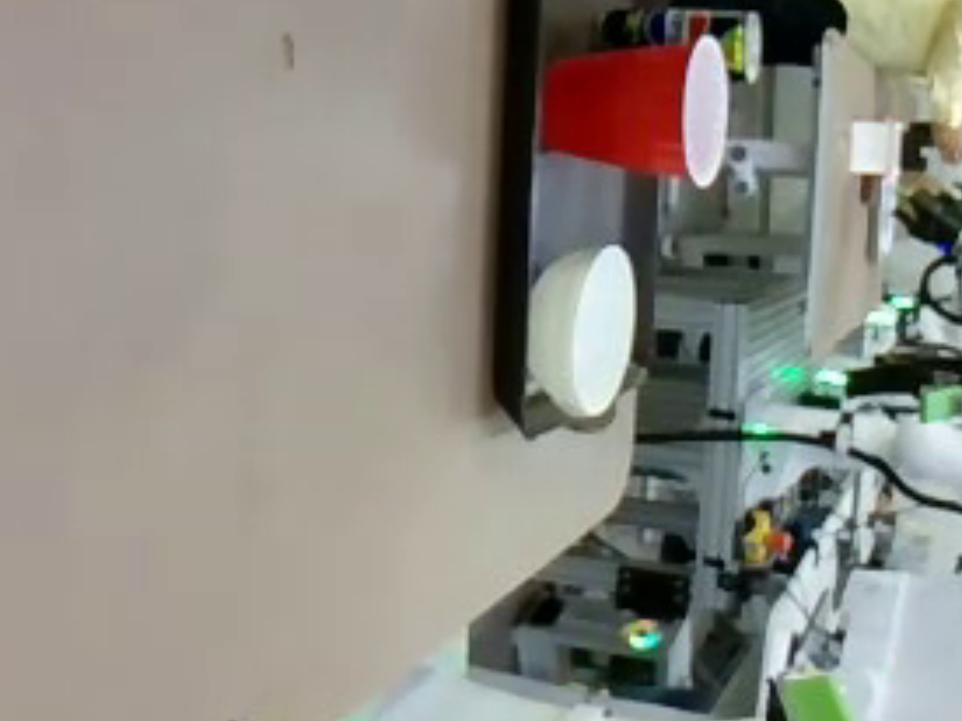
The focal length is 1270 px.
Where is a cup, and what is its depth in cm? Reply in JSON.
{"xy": [645, 113], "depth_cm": 79.6}
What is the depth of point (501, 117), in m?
0.80
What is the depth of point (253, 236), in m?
0.56
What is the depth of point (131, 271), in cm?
48.3
